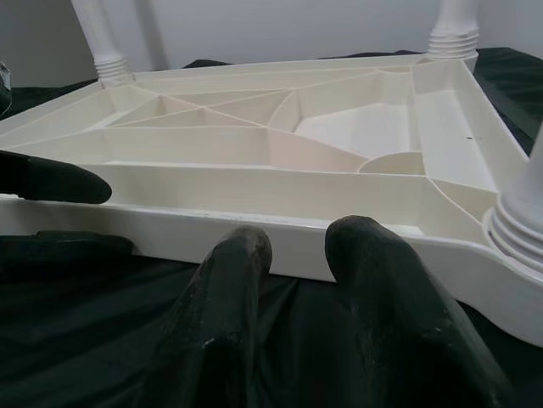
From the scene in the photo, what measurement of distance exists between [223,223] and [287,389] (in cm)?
8.4

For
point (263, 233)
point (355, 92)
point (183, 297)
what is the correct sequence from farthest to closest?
point (355, 92) → point (263, 233) → point (183, 297)

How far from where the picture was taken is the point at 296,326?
0.518 ft

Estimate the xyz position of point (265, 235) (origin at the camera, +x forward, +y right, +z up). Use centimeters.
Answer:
(9.7, -0.2, -1.0)

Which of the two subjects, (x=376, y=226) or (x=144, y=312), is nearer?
(x=376, y=226)

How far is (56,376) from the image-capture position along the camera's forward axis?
15.3 cm

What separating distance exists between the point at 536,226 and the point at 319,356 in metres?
0.095

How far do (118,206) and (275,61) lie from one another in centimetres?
45.7

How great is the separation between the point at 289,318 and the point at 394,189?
0.277 feet

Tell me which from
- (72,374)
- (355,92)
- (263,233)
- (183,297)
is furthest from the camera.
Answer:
(355,92)

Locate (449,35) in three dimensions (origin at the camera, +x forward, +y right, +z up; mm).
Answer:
(438, 229, 211)

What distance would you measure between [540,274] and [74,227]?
23.3 cm

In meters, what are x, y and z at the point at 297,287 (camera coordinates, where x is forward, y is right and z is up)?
(0.177, 0.013, -0.045)

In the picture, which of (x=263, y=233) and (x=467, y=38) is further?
(x=467, y=38)

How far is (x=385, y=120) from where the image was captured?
1.061ft

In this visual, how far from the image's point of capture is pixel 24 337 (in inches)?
6.85

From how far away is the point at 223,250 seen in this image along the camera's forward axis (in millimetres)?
77

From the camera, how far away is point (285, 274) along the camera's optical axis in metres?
0.181

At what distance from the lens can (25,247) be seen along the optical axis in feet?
0.562

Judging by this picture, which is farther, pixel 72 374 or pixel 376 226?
pixel 72 374

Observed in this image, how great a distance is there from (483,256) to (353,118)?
8.92 inches

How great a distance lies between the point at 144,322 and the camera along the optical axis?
0.565 feet

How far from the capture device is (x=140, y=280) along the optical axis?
19.7 cm
